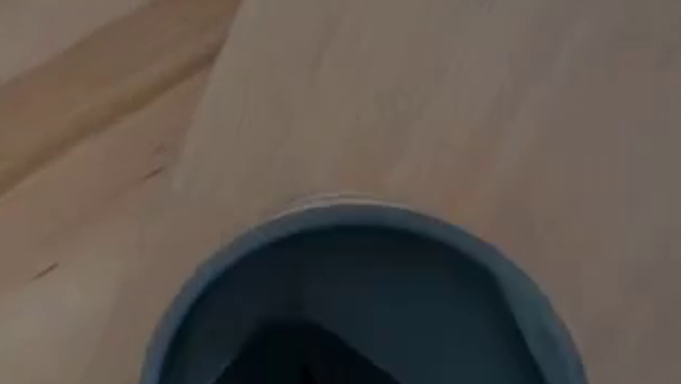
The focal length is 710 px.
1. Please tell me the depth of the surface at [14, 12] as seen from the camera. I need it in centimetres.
19.3
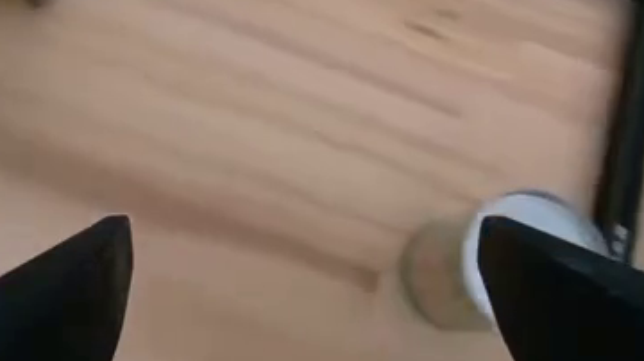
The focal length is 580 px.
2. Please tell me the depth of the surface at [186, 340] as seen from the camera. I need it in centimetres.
33.8
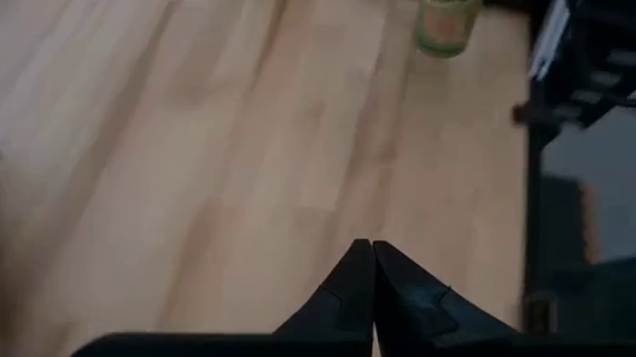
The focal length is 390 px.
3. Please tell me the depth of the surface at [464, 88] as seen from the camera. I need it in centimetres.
48.8
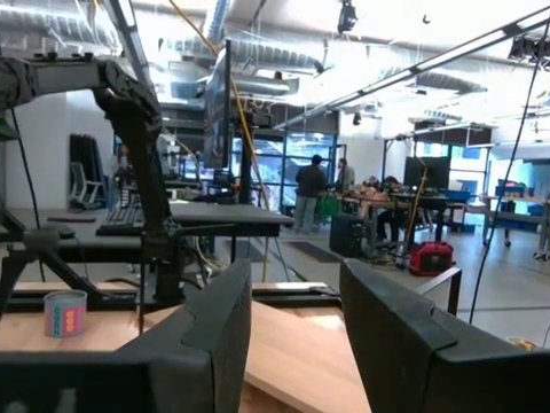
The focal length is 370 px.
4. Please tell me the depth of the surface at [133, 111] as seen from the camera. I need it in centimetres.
59.3
